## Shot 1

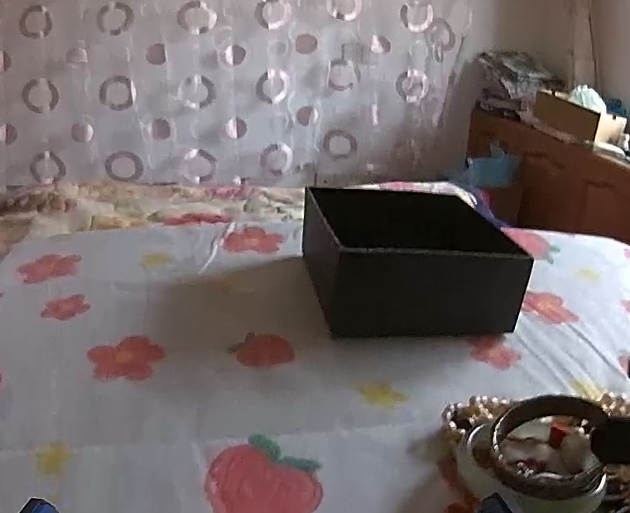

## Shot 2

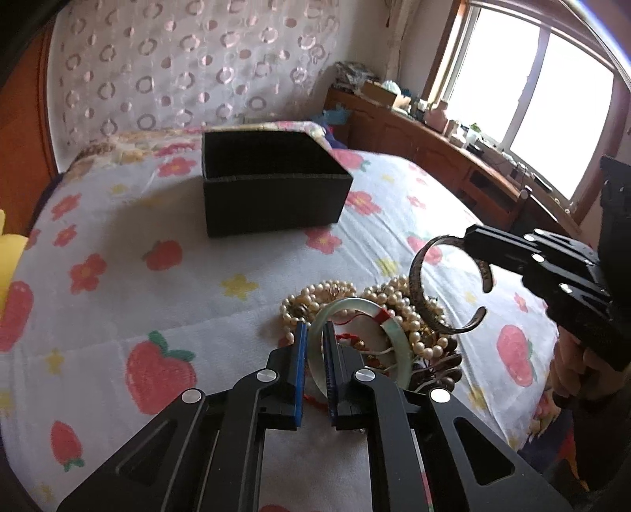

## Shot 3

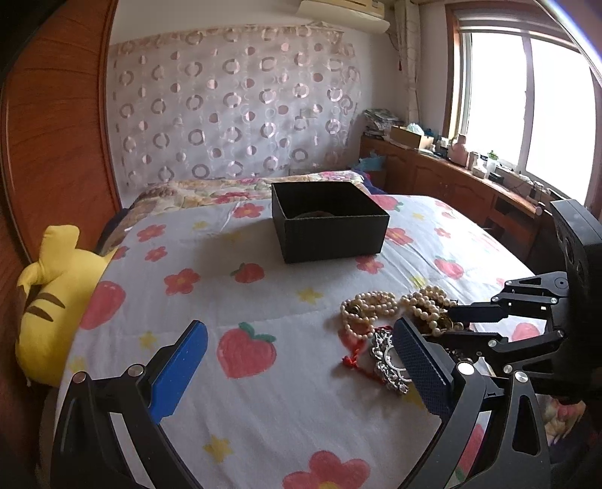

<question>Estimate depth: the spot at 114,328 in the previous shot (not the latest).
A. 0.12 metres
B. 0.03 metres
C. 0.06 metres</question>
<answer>A.</answer>
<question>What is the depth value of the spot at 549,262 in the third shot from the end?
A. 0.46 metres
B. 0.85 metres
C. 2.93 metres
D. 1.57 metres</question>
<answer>A.</answer>
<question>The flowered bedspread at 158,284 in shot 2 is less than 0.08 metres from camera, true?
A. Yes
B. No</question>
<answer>B.</answer>
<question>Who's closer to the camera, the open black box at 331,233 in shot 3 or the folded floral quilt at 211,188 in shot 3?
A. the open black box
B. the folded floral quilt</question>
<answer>A.</answer>
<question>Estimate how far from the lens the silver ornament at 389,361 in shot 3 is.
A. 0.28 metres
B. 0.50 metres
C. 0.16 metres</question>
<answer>C.</answer>
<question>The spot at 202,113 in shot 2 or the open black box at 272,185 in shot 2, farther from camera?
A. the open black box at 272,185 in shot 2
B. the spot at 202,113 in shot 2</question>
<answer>B.</answer>
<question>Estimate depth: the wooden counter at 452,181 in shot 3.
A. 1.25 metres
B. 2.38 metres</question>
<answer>A.</answer>
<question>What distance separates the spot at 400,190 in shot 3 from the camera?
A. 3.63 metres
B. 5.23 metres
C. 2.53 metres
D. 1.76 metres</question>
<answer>D.</answer>
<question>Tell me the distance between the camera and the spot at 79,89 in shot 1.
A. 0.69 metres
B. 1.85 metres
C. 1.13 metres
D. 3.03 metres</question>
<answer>B.</answer>
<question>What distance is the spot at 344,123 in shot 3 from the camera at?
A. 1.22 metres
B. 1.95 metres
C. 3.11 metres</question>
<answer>B.</answer>
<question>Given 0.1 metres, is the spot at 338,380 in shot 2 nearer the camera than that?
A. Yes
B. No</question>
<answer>A.</answer>
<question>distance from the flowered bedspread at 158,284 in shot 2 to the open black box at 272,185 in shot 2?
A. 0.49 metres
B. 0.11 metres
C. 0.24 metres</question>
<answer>B.</answer>
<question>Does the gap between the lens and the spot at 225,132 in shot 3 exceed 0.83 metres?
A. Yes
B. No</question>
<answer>A.</answer>
